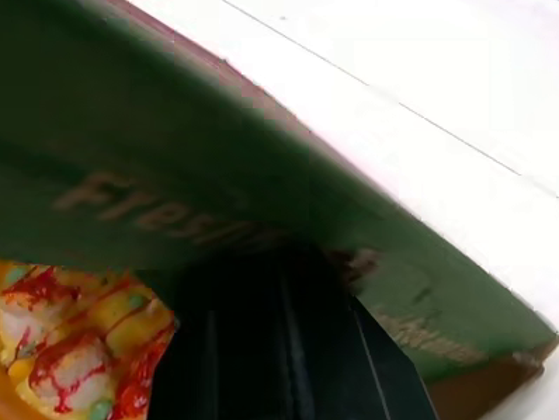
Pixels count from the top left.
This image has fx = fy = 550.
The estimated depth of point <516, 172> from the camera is 30.3 centimeters.
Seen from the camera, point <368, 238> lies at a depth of 8.2 centimeters.
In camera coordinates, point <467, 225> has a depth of 28.0 centimeters.
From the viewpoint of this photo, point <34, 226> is 6.1 centimeters away.
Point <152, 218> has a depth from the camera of 6.6 centimeters.
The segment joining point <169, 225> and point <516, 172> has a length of 27.4 centimeters.
